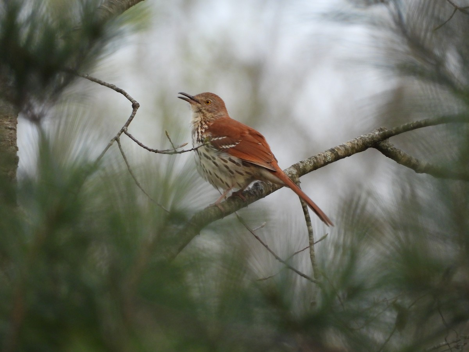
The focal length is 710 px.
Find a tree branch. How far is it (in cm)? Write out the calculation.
Pixel: (294, 175)
Edges: (165, 253), (462, 114)
Size in the image = √((462 - 165)² + (253 - 114)²) = 328 px
Real size ≈ 39.1 cm
Depth = focal length · real size / size in the image = 710 · 39.1 / 328 = 84.6 cm
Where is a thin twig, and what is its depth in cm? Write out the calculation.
Pixel: (310, 237)
Edges: (298, 182), (317, 279)
Size in the image = √((317 - 298)² + (279 - 182)²) = 99 px
Real size ≈ 10.3 cm
Depth = focal length · real size / size in the image = 710 · 10.3 / 99 = 73.9 cm
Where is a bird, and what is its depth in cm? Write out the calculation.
Pixel: (234, 151)
Edges: (179, 97), (332, 225)
Size in the image = √((332 - 179)² + (225 - 97)²) = 199 px
Real size ≈ 26.4 cm
Depth = focal length · real size / size in the image = 710 · 26.4 / 199 = 94.2 cm
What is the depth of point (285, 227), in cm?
57.0
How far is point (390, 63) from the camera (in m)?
0.633
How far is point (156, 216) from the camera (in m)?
0.477
